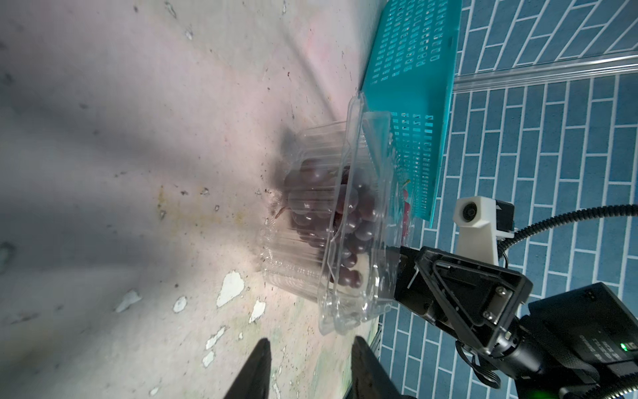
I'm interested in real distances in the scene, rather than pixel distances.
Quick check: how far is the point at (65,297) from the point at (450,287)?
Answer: 0.241 m
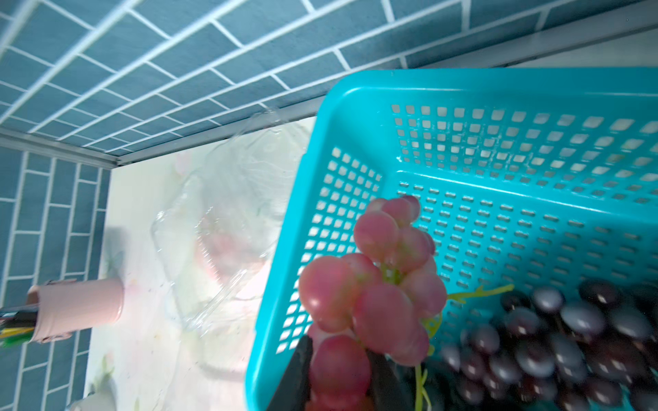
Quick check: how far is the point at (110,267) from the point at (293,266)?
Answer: 0.605 m
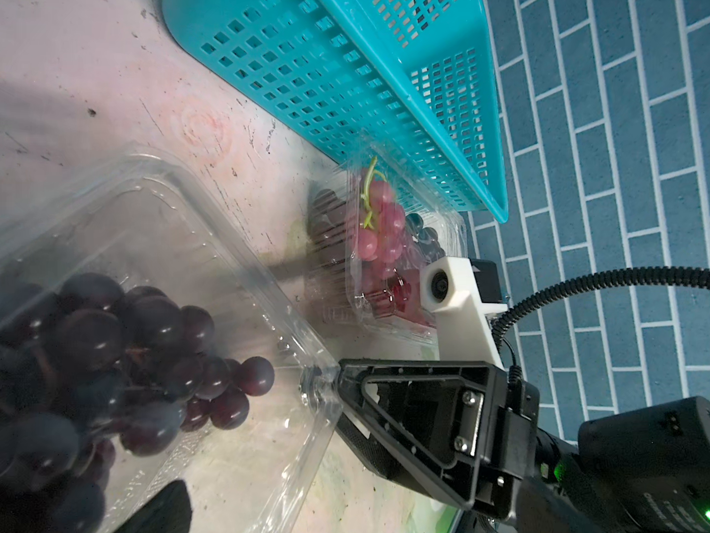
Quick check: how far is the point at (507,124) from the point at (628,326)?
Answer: 0.346 m
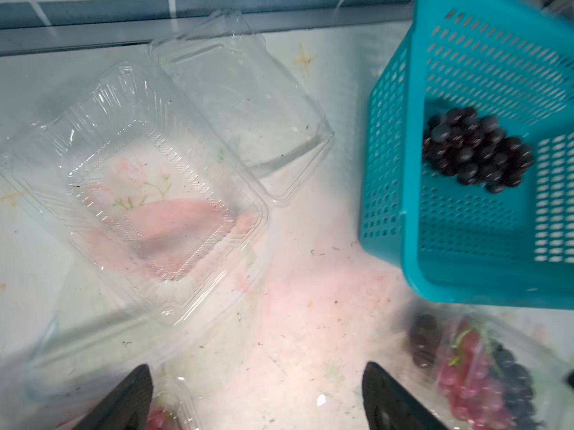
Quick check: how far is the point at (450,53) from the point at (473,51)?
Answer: 0.023 m
